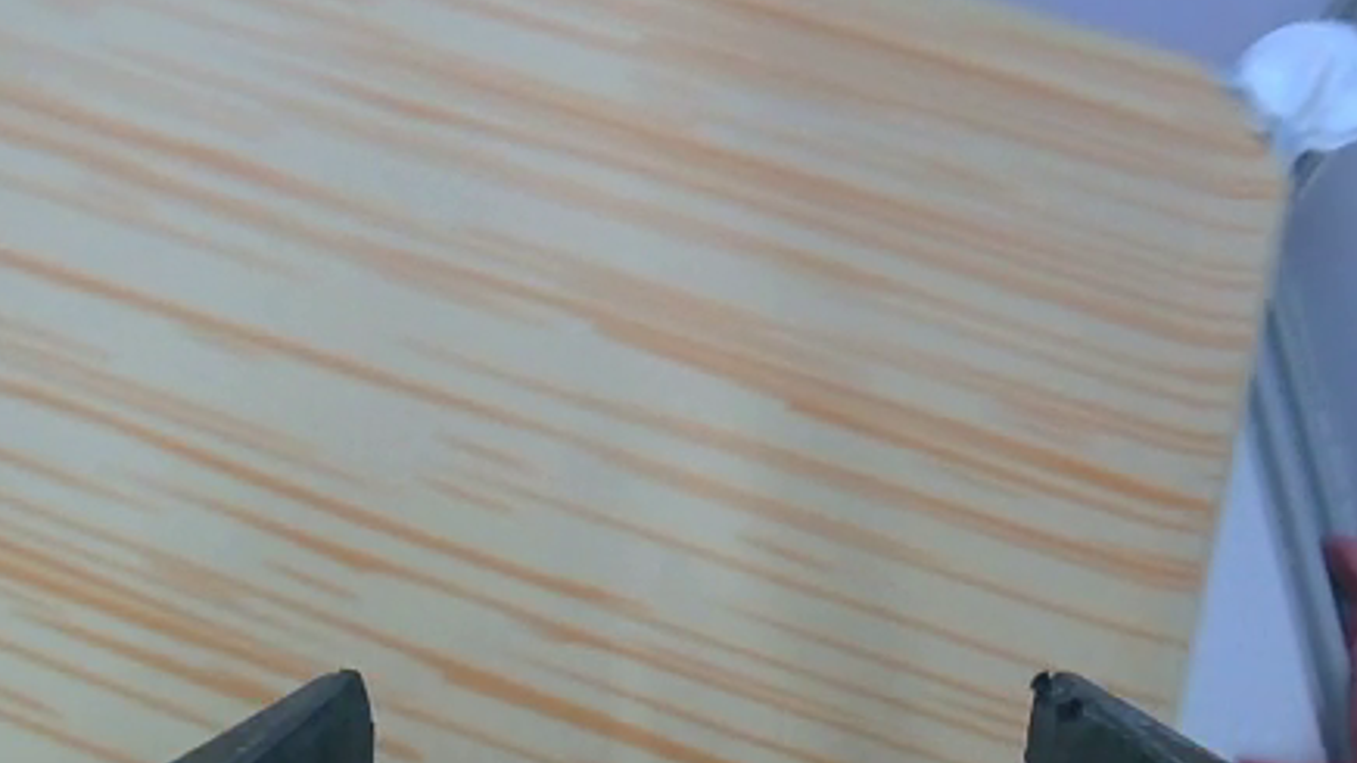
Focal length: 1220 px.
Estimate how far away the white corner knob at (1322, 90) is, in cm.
30.7
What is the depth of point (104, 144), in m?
0.294
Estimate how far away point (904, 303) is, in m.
0.291
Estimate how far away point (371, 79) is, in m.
0.305
